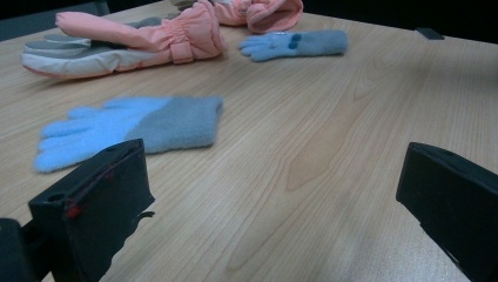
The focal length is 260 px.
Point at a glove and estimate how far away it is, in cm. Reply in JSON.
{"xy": [264, 47], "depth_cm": 31.7}
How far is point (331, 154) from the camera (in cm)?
18.2
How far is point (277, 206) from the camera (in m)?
0.149
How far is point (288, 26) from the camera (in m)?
0.390
